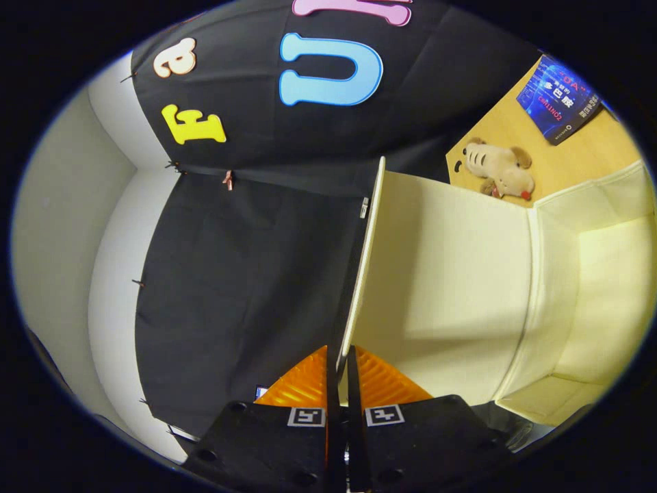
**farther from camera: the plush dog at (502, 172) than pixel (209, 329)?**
no

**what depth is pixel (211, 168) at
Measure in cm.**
It's 110.9 centimetres away.

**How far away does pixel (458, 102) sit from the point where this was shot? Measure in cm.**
Estimated at 46.0 centimetres.

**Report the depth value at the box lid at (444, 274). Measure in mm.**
I'd say 178 millimetres.

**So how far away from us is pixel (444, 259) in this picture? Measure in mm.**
I'd say 181 millimetres.

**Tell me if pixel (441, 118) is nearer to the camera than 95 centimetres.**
yes

